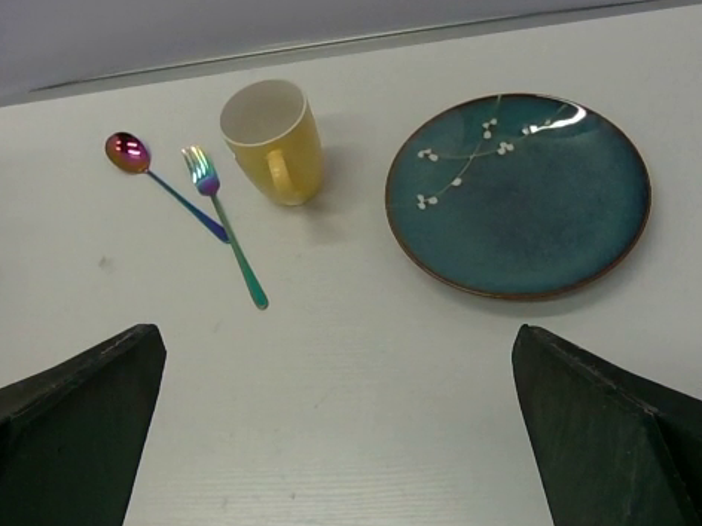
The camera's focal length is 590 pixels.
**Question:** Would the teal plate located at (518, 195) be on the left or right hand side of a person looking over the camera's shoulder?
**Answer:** Right.

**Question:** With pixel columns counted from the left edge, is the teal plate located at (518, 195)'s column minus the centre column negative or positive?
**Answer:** Positive.

